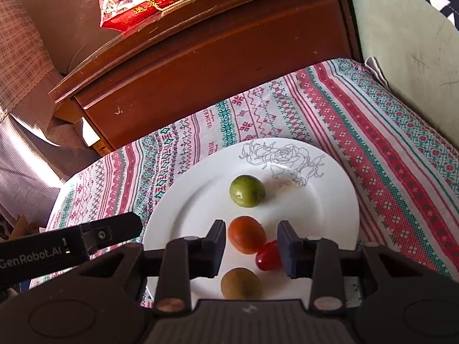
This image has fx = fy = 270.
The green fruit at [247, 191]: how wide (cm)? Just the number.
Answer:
3.3
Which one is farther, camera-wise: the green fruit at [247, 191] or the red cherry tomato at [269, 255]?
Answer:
green fruit
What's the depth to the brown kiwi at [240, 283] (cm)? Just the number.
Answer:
17.4
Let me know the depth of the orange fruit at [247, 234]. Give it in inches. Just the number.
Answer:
7.9
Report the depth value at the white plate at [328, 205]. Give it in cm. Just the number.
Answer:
21.2
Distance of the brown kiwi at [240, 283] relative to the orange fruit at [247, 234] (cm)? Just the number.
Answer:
4.1
